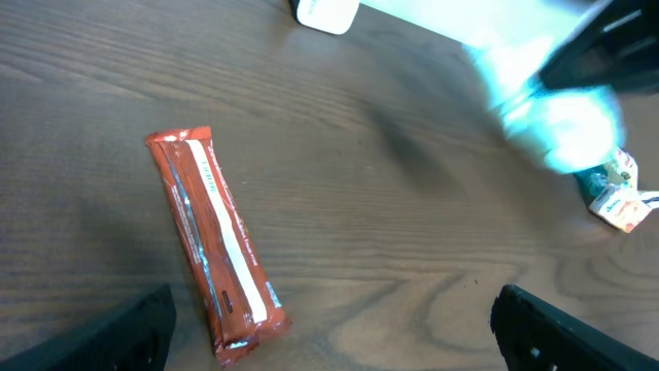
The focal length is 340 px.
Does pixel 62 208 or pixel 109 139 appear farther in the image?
pixel 109 139

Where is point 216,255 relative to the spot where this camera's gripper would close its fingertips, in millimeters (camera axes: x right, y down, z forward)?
(-76, 12, 128)

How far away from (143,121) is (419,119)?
0.35m

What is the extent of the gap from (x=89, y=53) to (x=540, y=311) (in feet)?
1.18

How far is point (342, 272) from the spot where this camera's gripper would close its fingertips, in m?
0.19

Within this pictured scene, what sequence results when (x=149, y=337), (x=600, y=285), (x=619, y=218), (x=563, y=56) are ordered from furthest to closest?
(x=619, y=218) > (x=600, y=285) > (x=563, y=56) > (x=149, y=337)

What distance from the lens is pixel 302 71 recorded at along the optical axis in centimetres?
41.4

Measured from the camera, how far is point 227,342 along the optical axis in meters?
0.20

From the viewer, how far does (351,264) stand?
11.41 inches

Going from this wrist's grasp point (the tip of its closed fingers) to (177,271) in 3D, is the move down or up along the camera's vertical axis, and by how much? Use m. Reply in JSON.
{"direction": "down", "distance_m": 0.023}

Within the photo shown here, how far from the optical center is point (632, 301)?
18.52 inches

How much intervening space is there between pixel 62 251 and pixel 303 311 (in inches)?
6.22

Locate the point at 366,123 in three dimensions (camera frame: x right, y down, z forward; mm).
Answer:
(43, -78, 414)

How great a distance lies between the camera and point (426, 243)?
34.6 centimetres

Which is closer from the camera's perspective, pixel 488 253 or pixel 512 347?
pixel 512 347

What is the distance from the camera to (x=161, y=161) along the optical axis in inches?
9.81

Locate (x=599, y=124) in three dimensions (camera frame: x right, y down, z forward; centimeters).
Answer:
(20.6, -4.8, 25.4)

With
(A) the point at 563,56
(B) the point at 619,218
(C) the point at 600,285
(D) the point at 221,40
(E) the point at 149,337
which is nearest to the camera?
(E) the point at 149,337

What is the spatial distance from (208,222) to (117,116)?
12.0 centimetres

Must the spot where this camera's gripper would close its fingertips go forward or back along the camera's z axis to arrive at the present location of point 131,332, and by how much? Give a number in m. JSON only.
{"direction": "back", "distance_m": 0.019}

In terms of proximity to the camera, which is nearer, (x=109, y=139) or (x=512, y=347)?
(x=512, y=347)

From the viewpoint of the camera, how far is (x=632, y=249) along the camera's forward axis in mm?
569

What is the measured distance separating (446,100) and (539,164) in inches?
8.17

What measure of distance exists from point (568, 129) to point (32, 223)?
37.6 cm

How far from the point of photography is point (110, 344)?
7.0cm

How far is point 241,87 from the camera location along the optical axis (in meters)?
0.35

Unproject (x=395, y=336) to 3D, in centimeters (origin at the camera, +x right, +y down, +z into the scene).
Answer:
(5.3, 12.2, 27.1)
